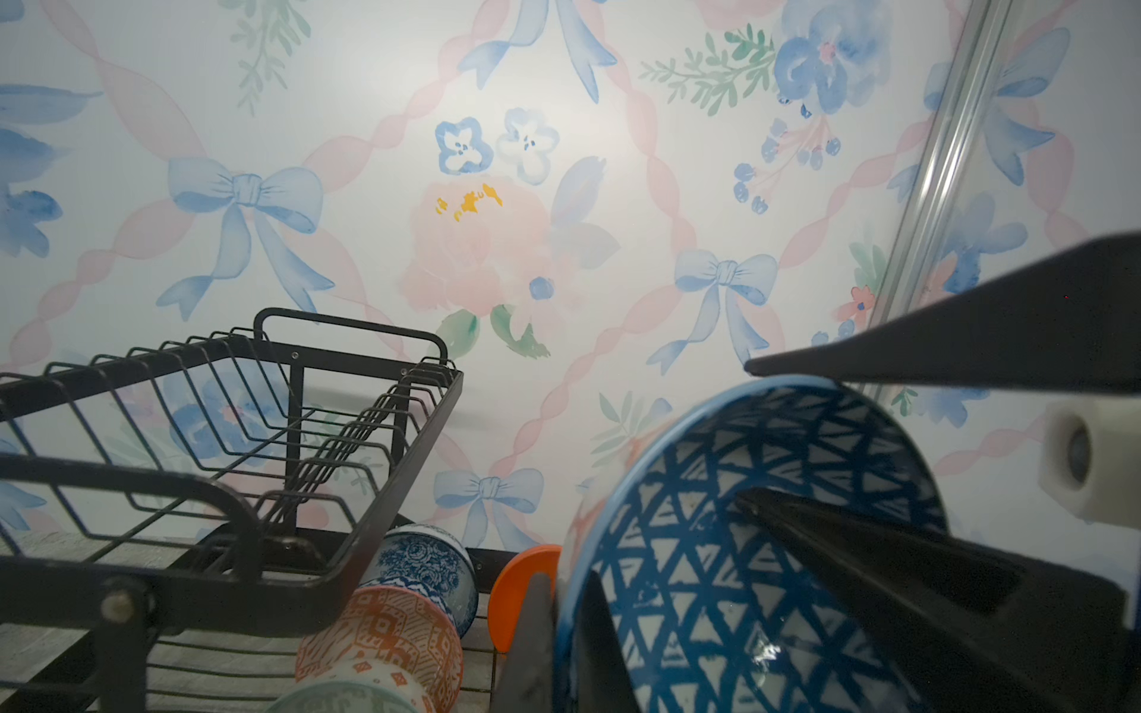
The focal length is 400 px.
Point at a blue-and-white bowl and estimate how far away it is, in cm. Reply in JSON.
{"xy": [734, 632], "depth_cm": 12.8}
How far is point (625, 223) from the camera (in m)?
0.491
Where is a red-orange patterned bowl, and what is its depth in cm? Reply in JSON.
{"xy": [390, 627], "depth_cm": 28.3}
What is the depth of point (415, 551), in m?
0.352
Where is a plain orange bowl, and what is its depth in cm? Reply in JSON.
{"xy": [541, 558], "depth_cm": 37.1}
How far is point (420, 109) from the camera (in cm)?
43.0
